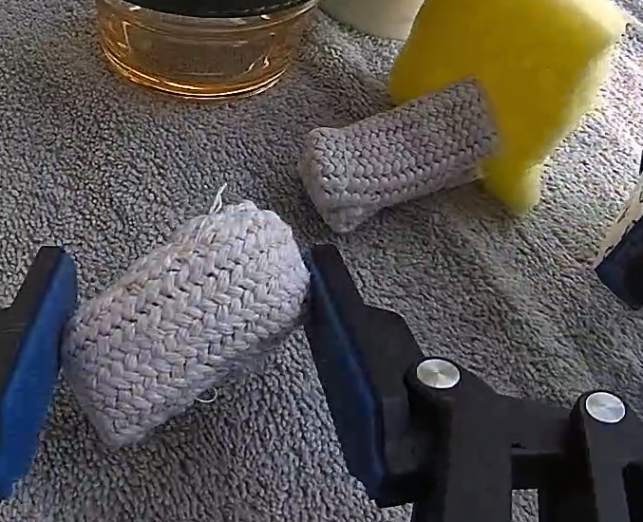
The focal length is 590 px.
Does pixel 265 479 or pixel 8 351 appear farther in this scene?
pixel 265 479

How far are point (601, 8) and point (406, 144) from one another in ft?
0.217

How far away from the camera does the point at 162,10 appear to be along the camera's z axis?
0.434 ft

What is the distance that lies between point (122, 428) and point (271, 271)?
4.1cm

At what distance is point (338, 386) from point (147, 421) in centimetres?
3.6

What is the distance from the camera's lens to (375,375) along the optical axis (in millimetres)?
87

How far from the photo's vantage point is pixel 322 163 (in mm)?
152

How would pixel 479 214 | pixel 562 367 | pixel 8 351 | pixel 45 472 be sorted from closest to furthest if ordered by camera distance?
pixel 8 351
pixel 45 472
pixel 562 367
pixel 479 214

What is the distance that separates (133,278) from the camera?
0.104m

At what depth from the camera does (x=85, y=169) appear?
154 millimetres

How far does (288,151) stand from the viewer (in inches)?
6.81

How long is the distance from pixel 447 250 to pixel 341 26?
9.6cm

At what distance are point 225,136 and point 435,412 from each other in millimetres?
115

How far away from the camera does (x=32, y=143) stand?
153mm

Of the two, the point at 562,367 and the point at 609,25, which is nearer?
the point at 609,25

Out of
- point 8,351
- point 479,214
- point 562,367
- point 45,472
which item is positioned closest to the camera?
point 8,351

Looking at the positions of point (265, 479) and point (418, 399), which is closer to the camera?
point (418, 399)

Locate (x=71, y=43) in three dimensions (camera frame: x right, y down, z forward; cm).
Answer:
(-8.4, -7.2, 17.4)

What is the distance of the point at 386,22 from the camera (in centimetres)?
20.1

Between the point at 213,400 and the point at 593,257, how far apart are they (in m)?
0.126

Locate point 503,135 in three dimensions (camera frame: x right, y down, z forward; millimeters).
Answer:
(53, -33, 159)

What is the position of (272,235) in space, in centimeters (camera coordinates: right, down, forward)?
(-0.9, -0.5, 11.3)

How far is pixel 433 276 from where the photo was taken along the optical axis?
16.4cm
